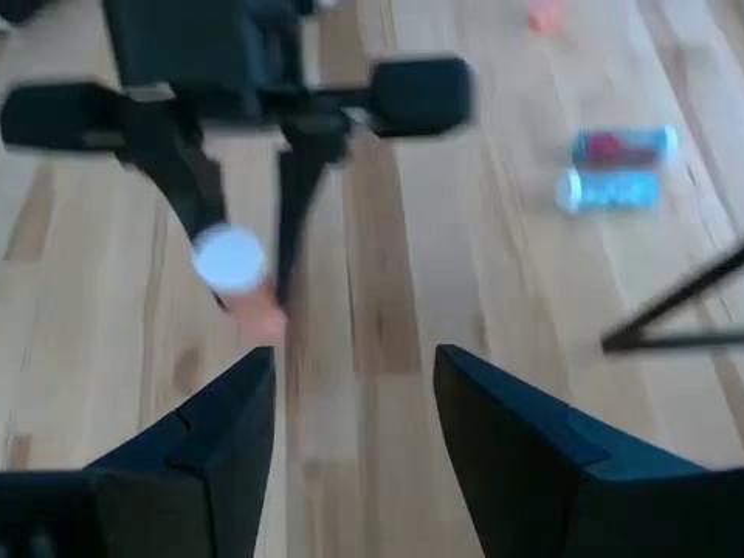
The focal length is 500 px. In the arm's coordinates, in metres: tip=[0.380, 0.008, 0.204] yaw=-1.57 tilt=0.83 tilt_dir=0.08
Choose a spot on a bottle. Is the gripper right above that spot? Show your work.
Bottle: at (617, 188)
Going straight down, the gripper lands at: (362, 472)
Offset right in the image ≈ 0.186 m
Offset up in the image ≈ 0.184 m
Image right, in the arm's axes = (cos(yaw), sin(yaw)) = (cos(-1.57), sin(-1.57)) = (0.001, -1.000)
Image up, in the arm's axes = (-sin(yaw), cos(yaw)) = (1.000, 0.001)
Move = offset right * image right + offset up * image up = 0.186 * (0.001, -1.000) + 0.184 * (1.000, 0.001) = (0.184, -0.186) m
Target = tip + move = (0.380, 0.008) + (0.184, -0.186) = (0.564, -0.178) m
Distance to move = sqrt(0.184^2 + (-0.186)^2) = 0.262 m
Lined up (within 0.02 m)? 0.262 >= 0.02, so no
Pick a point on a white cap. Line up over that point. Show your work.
White cap: at (228, 258)
Going straight down, the gripper lands at: (362, 472)
Offset right in the image ≈ -0.050 m
Offset up in the image ≈ 0.061 m
Image right, in the arm's axes = (cos(yaw), sin(yaw)) = (cos(-1.57), sin(-1.57)) = (0.001, -1.000)
Image up, in the arm's axes = (-sin(yaw), cos(yaw)) = (1.000, 0.001)
Move = offset right * image right + offset up * image up = -0.050 * (0.001, -1.000) + 0.061 * (1.000, 0.001) = (0.061, 0.050) m
Target = tip + move = (0.380, 0.008) + (0.061, 0.050) = (0.441, 0.058) m
Distance to move = sqrt(0.061^2 + 0.050^2) = 0.079 m
Lined up before the move (within 0.02 m)? 0.079 >= 0.02, so no
